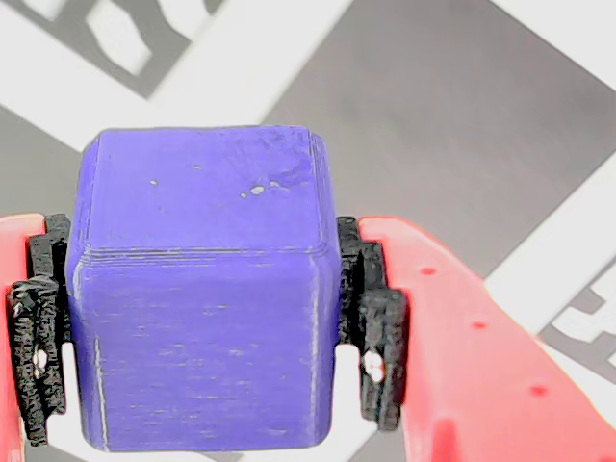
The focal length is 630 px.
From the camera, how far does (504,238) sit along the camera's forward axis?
12.6 cm

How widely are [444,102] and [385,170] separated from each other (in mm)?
16

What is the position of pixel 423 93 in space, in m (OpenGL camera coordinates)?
(0.016, 0.024, -0.111)

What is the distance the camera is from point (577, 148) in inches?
4.68

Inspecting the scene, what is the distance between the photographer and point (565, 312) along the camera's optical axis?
13.6 centimetres

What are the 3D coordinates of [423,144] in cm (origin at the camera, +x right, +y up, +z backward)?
(1.7, 1.5, -11.5)

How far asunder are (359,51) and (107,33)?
1.65 inches

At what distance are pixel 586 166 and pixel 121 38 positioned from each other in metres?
0.089

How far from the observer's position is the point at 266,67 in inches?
4.16

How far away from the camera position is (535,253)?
12.8 cm

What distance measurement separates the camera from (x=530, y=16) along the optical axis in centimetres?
10.7

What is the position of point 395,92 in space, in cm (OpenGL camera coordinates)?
(1.1, 2.4, -11.0)

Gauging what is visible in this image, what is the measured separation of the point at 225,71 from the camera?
10.5 cm

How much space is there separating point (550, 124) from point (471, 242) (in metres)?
0.027

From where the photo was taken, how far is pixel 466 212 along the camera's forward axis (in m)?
0.122

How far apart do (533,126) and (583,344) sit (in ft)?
0.181

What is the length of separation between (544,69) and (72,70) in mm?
82

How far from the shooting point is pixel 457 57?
0.109 meters
